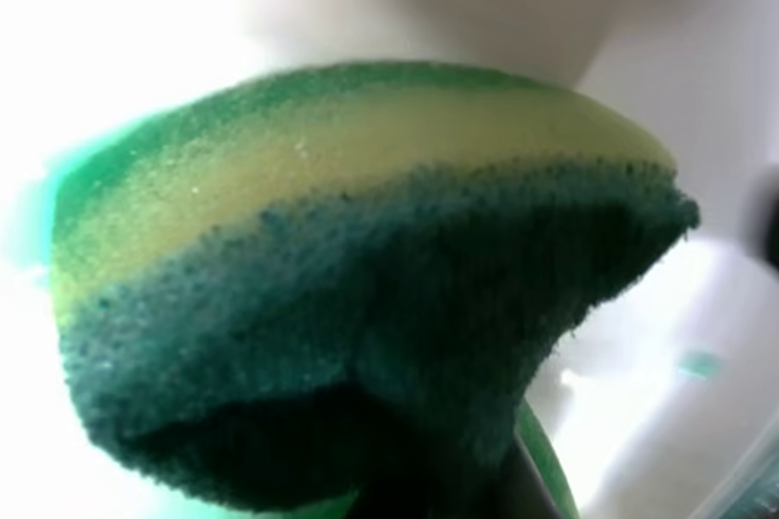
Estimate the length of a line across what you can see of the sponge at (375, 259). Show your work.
True size ≈ 5.1 cm
Endpoints: (359, 62), (392, 462)
Size in pixels = √((392 − 359)² + (462 − 62)²) = 401 px
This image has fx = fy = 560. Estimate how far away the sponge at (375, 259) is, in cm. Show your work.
Distance from the camera = focal length × true size / size in pixels = 560 × 5.1 / 401 = 7.1 cm
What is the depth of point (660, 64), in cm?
8.8
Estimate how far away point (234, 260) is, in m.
0.07
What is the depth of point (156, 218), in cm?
6.3
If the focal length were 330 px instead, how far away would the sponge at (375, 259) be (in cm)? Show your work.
Distance from the camera = focal length × true size / size in pixels = 330 × 5.1 / 401 = 4.2 cm
